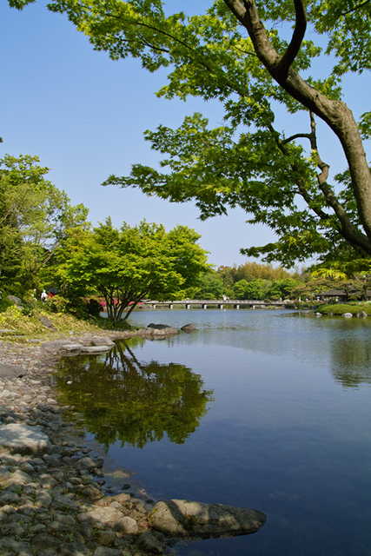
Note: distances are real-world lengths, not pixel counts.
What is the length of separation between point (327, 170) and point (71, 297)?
2294 centimetres

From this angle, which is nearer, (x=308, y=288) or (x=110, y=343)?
(x=110, y=343)

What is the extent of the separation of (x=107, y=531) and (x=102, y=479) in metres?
1.39

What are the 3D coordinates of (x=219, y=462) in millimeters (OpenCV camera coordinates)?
(515, 2809, 5258)

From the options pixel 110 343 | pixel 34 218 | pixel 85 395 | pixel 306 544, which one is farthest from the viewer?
pixel 34 218

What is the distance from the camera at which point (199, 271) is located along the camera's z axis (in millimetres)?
25828

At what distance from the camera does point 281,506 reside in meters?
4.20

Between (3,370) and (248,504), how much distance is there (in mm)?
7179

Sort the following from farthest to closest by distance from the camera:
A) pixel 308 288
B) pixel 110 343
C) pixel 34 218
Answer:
pixel 308 288, pixel 34 218, pixel 110 343

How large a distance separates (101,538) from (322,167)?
4132 millimetres

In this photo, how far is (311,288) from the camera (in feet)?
211

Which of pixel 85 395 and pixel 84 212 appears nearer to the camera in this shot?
pixel 85 395

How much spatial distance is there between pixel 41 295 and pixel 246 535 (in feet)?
82.8

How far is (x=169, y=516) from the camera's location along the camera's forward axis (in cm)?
355

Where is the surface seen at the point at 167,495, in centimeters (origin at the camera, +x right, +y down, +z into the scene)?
(-23, 272, 432)

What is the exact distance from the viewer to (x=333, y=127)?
2.68m

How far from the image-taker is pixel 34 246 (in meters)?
29.8

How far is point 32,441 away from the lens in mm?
4727

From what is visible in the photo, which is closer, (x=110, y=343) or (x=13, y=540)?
(x=13, y=540)

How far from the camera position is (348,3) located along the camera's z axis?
3.21 metres

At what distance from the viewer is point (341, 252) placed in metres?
3.37

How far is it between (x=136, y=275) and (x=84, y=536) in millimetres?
17515

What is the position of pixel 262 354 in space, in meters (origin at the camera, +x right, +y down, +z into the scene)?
(3.59, 3.53, 16.05)
